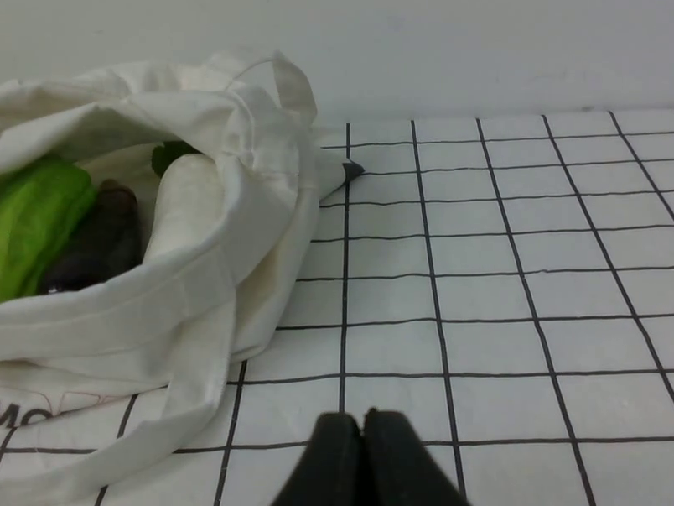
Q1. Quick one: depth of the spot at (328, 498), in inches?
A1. 3.4 inches

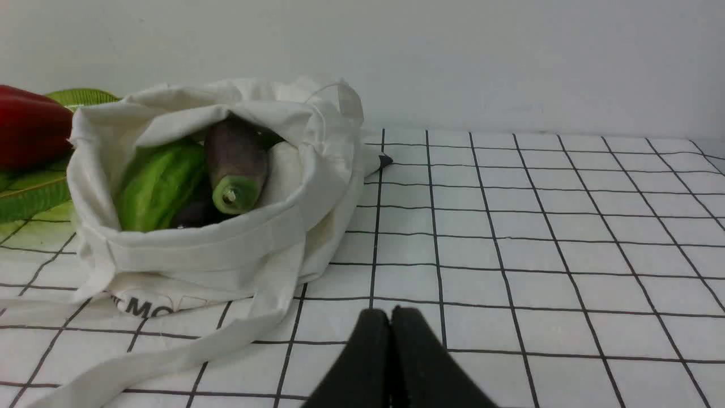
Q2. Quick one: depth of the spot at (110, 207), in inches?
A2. 13.6 inches

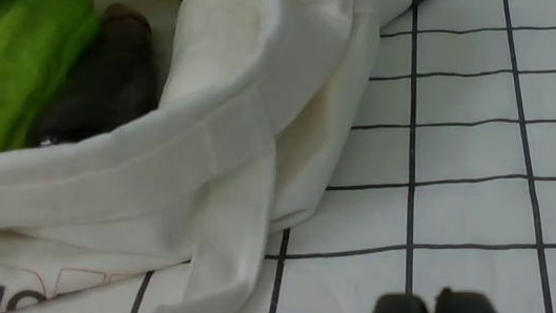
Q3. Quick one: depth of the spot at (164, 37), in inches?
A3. 18.6 inches

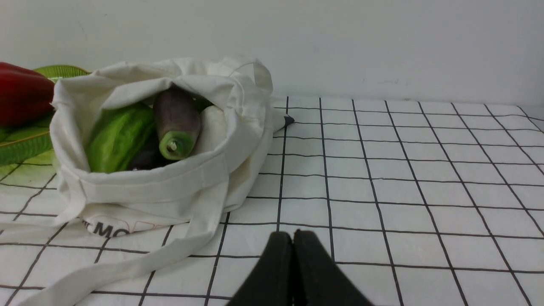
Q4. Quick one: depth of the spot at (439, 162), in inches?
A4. 17.5 inches

